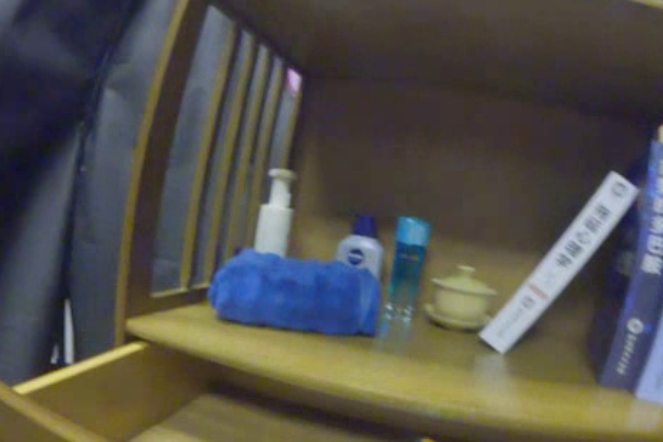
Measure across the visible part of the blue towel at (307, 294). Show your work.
Actual size: about 16.7 cm
Endpoints: (212, 282), (380, 304)
Size in the image = sqrt((380 - 212)^2 + (304 - 282)^2) = 169 px
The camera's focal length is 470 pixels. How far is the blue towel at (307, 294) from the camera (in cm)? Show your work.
Distance = focal length * actual size / size in the image = 470 * 16.7 / 169 = 46.4 cm
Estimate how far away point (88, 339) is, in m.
0.717
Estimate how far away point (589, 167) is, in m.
0.594
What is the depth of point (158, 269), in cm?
74.7
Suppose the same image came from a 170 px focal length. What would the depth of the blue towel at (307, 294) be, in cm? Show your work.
Distance = focal length * actual size / size in the image = 170 * 16.7 / 169 = 16.8 cm
